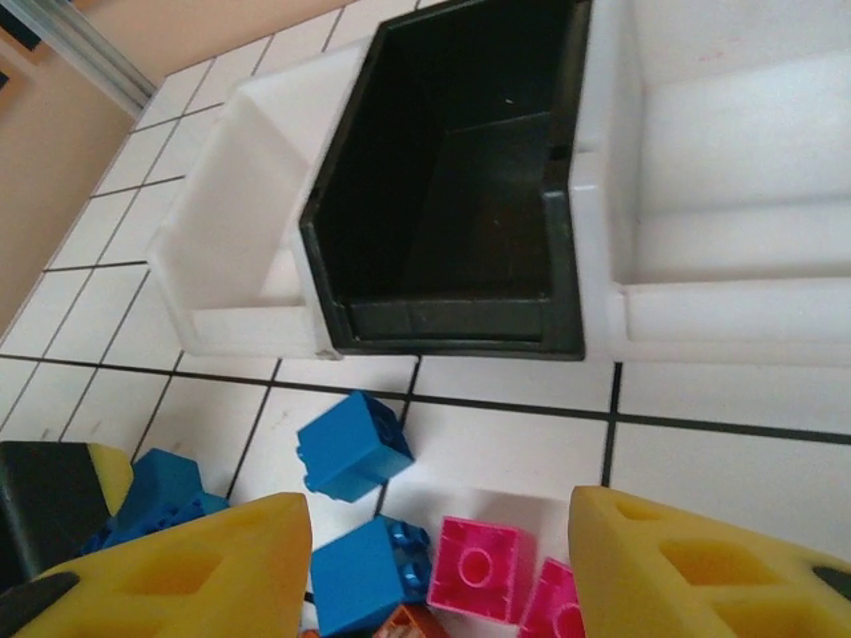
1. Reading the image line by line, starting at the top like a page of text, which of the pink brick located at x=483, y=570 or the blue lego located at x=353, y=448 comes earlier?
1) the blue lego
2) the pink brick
1
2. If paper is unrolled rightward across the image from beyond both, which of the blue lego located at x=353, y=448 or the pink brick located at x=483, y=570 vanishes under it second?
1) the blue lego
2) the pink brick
2
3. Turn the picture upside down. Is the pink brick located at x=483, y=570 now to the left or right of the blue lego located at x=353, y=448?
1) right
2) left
2
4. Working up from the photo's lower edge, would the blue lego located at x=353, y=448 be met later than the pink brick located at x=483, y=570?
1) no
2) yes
2
